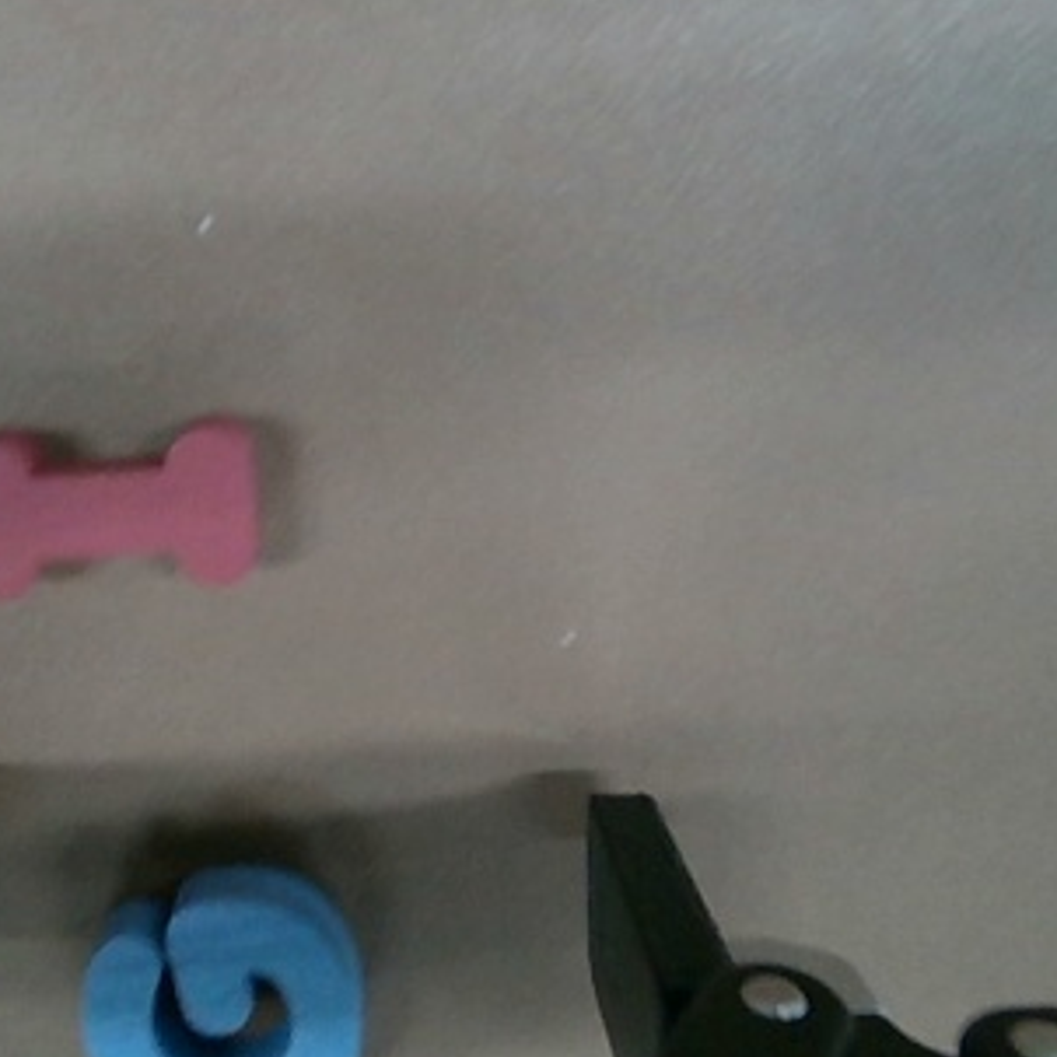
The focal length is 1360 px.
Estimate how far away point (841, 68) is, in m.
0.14
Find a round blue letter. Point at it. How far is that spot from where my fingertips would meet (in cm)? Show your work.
Where the fingertips would meet: pixel (261, 845), depth: about 16.4 cm
Round blue letter: pixel (225, 1016), depth: about 15.2 cm
Forward = object depth - fingertip depth = 15.2 - 16.4 = -1.2 cm
Right of the fingertips: about -0.3 cm
Down from the fingertips: about 1.5 cm
Straight-line distance = sqrt(forward^2 + right^2 + down^2) = sqrt((-1.2)^2 + (-0.3)^2 + 1.5^2) = 1.9 cm
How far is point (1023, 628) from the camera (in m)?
0.15
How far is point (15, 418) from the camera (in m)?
0.15
